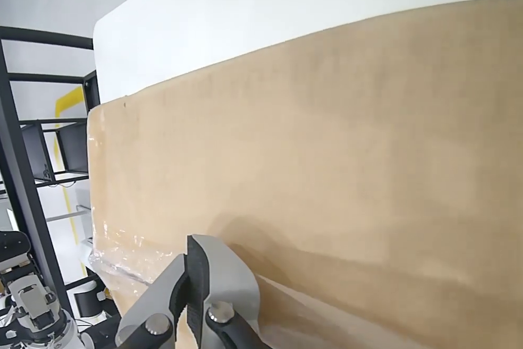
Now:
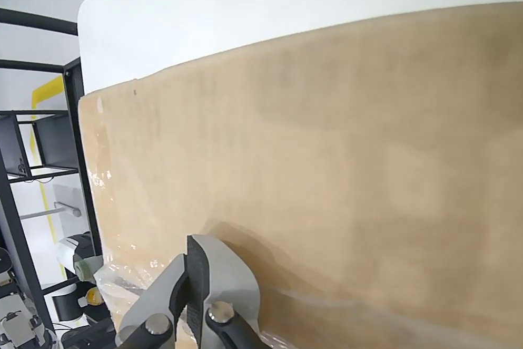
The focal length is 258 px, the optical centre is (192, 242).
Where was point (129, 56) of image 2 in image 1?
[138, 69]
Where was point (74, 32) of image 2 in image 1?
[90, 47]
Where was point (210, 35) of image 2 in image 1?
[205, 48]
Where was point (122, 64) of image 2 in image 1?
[133, 76]
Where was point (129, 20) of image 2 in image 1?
[137, 37]
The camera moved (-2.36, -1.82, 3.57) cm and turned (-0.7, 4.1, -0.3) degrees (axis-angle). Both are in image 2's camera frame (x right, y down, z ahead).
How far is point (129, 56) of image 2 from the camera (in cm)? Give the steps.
Same point in image 1: (138, 69)
Lens distortion: too large to triangulate
Depth by eye ≈ 35.6 cm
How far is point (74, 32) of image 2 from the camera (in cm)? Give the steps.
Same point in image 1: (90, 47)
Lens distortion: too large to triangulate
Depth by eye ≈ 54.8 cm
